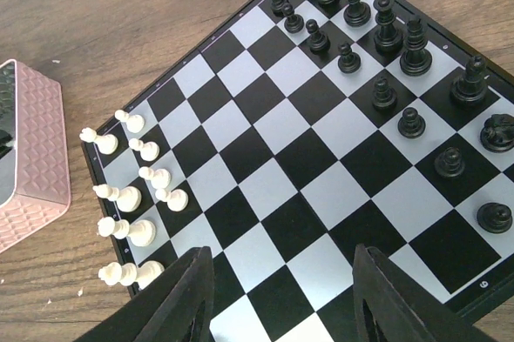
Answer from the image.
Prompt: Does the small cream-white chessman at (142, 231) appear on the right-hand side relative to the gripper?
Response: no

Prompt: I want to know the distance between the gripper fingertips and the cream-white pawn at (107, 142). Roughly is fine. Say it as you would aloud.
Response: twenty-five centimetres

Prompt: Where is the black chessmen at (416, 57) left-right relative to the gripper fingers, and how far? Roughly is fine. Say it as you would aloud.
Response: eight centimetres to the right

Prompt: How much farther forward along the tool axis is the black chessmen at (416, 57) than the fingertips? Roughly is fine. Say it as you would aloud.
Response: fourteen centimetres

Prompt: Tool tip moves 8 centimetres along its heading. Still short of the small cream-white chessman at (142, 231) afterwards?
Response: yes

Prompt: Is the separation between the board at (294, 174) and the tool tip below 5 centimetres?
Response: no

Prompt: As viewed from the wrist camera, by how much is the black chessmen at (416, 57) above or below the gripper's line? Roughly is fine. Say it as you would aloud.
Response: three centimetres up

